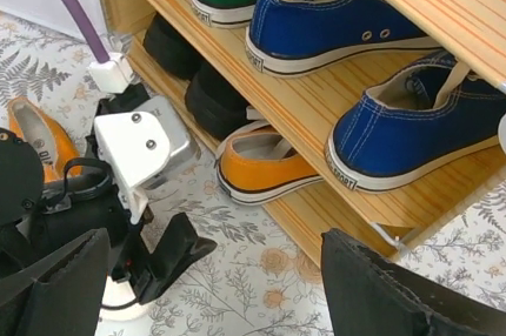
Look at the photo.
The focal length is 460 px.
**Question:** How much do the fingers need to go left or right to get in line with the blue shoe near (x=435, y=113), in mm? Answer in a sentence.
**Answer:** The sideways correction needed to align the end effector with the blue shoe near (x=435, y=113) is 147 mm right.

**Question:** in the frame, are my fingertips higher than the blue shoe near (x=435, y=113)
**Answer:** No.

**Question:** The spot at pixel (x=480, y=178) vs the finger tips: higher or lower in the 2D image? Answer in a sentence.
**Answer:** The spot at pixel (x=480, y=178) is higher in the 2D image.

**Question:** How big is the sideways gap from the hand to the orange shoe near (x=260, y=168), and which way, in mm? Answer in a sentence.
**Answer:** To be in line with the orange shoe near (x=260, y=168), the fingertips should slide 42 mm right.

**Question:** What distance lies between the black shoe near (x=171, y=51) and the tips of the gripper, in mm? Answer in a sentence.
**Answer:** The black shoe near (x=171, y=51) lies roughly 411 mm from the fingertips.

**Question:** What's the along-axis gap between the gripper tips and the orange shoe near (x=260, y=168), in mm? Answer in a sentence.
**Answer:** Moving straight along its axis, the tool tip reaches the level of the orange shoe near (x=260, y=168) after 207 mm.

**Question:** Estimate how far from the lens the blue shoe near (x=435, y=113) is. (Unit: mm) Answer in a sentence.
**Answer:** The camera sees the blue shoe near (x=435, y=113) at a depth of 307 mm.

